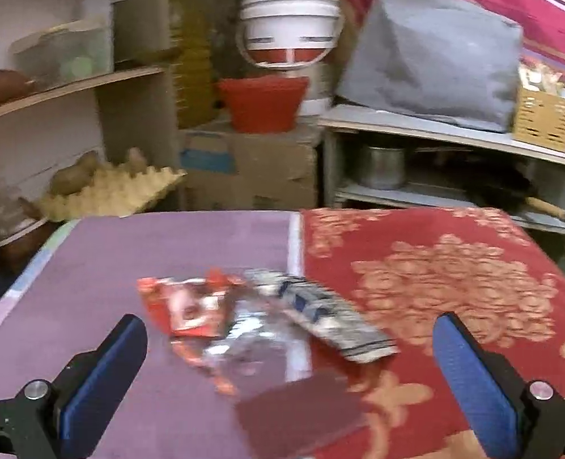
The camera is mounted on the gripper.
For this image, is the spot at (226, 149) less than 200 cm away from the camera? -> yep
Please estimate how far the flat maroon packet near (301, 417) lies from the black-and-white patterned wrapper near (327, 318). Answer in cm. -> 7.3 cm
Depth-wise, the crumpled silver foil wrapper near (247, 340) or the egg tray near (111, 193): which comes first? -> the crumpled silver foil wrapper
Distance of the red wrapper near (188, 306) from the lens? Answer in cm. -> 26.3 cm
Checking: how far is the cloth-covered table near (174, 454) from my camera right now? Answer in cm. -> 19.8 cm
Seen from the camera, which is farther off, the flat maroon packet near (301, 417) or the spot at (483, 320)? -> the spot at (483, 320)
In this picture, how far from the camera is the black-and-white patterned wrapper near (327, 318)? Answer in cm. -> 23.0 cm
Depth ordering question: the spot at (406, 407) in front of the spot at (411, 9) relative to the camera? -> yep
